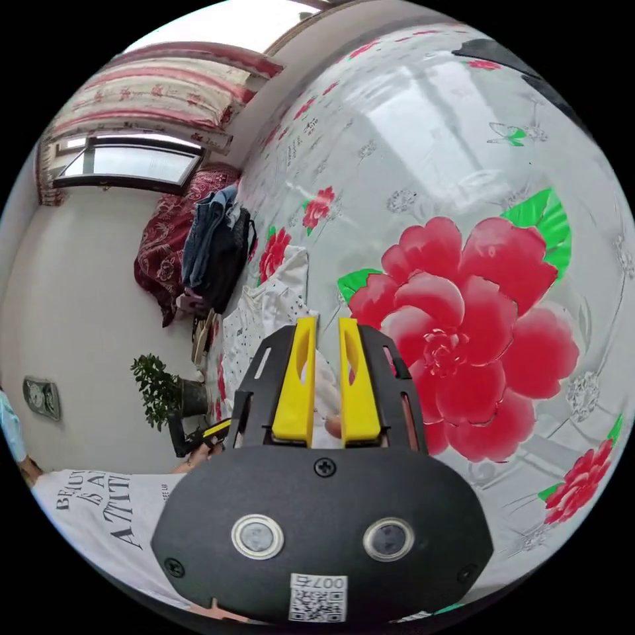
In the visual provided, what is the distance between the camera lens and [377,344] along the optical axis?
0.094 meters

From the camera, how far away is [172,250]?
3.006ft

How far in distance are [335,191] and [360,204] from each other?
2.97 inches

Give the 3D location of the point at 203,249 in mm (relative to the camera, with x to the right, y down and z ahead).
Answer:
(-371, -244, 522)

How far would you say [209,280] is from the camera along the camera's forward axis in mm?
614

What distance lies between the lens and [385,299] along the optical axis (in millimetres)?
170

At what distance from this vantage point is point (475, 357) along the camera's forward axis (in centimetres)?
10.2

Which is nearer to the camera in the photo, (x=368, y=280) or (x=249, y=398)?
(x=249, y=398)

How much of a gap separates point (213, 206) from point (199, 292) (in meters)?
0.342

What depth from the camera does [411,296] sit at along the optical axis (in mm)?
149

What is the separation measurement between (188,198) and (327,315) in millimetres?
1542

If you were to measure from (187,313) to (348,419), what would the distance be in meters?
1.584

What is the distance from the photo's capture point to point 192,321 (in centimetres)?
130.5

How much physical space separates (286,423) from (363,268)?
0.177 m

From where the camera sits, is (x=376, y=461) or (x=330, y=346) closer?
(x=376, y=461)

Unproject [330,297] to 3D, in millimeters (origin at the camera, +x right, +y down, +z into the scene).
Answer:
(19, -33, 233)

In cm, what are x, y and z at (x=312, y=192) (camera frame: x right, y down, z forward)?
(-0.6, -24.9, 30.4)

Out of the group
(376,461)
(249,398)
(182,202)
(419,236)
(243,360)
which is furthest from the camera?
(182,202)

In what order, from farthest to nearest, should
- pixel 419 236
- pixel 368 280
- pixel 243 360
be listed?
pixel 243 360, pixel 368 280, pixel 419 236

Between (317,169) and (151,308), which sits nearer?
(317,169)

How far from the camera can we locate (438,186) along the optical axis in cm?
12.7

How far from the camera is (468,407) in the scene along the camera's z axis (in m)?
0.100

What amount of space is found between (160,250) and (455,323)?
1.416 meters
